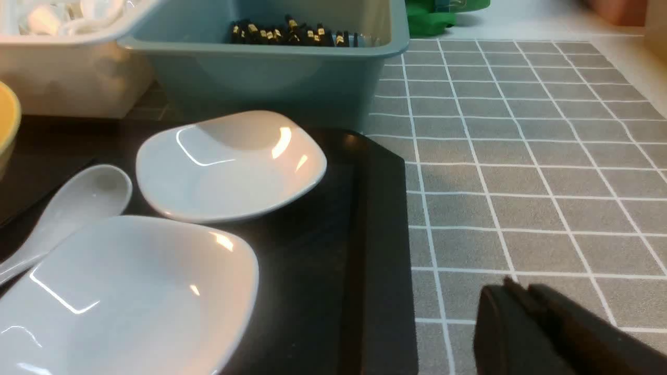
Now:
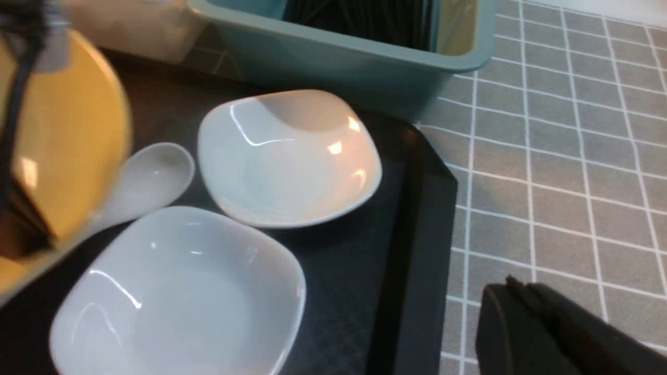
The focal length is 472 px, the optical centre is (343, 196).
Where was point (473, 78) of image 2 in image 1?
[406, 96]
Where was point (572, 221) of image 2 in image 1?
[527, 187]
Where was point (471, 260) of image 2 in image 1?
[435, 233]
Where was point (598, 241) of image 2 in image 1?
[557, 199]
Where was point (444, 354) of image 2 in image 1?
[420, 320]
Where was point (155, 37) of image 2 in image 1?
[92, 92]
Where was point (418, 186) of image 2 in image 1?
[366, 171]
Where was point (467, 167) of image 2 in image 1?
[414, 161]
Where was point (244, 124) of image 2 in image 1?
[188, 147]
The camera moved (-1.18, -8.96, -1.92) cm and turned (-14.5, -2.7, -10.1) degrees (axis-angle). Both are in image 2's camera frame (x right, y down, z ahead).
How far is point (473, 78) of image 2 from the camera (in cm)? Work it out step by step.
Same point in image 1: (406, 96)
Lens distortion: small
Without the rotation = (406, 96) rotated by (14.5, 2.7, 10.1) degrees = (465, -23)
Disparity in y = -23 − 78 = -101 px
Pixels from centre = -23 − 196 = -219 px
Depth = (focal length × move down − pixels from centre × move ahead) ÷ disparity = (472 × (-8.96) − (-219) × (-1.92)) ÷ (-101) = (-4229.12 − 420.48) ÷ (-101) = -4649.6 ÷ (-101) = 46.0 cm
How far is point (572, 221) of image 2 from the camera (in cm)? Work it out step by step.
Same point in image 1: (527, 187)
Lens distortion: small
Without the rotation = (527, 187) rotated by (14.5, 2.7, 10.1) degrees = (568, 100)
Disparity in y = 100 − 221 = -121 px
Pixels from centre = 100 − 196 = -96 px
Depth = (focal length × move down − pixels from centre × move ahead) ÷ disparity = (472 × (-8.96) − (-96) × (-1.92)) ÷ (-121) = (-4229.12 − 184.32) ÷ (-121) = -4413.44 ÷ (-121) = 36.5 cm
